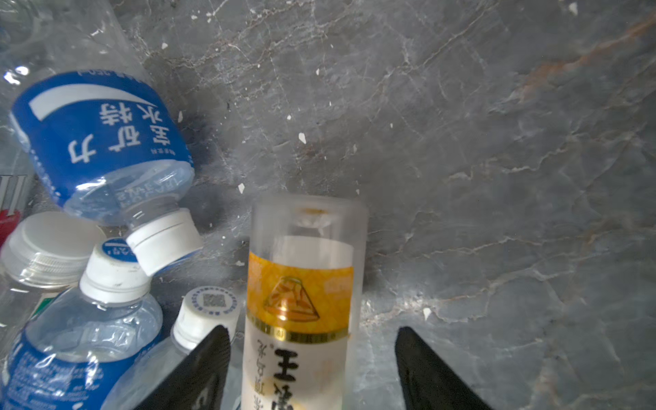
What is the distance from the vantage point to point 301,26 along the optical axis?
14.0 cm

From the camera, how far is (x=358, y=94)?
0.138 metres

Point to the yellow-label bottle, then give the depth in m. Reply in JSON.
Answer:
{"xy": [300, 295], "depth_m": 0.085}

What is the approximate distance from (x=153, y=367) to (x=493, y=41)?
243 millimetres

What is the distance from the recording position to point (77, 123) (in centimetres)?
9.7

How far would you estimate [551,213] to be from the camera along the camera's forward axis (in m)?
0.128

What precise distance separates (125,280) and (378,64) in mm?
179

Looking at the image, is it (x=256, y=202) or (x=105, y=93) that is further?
(x=256, y=202)

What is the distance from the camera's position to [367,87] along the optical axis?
0.137m

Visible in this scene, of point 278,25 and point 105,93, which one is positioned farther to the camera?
point 278,25

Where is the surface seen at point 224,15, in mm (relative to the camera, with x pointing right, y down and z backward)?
(-57, -113, -146)

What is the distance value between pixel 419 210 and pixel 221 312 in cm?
12.3

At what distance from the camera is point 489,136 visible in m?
0.130

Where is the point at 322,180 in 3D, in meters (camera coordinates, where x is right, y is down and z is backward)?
(0.005, -0.014, -0.144)

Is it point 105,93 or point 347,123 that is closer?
point 105,93

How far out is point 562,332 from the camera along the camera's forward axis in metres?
0.131

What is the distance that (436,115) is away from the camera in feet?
0.436

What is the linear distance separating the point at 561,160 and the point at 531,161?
15 mm
